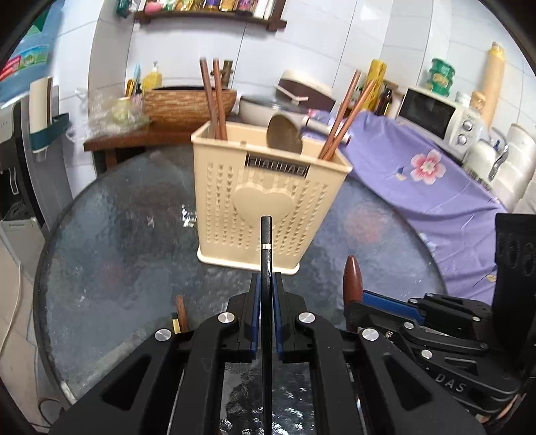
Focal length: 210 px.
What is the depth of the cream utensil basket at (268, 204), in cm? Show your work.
Actual size ~ 12.9 cm
Edge pixels: (195, 189), (329, 208)
Size in pixels = sqrt((329 - 195)**2 + (208 - 189)**2) = 135 px
Distance from the camera = focal length * actual size / size in pixels = 210 * 12.9 / 135 = 20.1 cm
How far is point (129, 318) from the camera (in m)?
0.168
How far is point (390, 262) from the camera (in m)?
0.326
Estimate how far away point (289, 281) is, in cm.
25.6
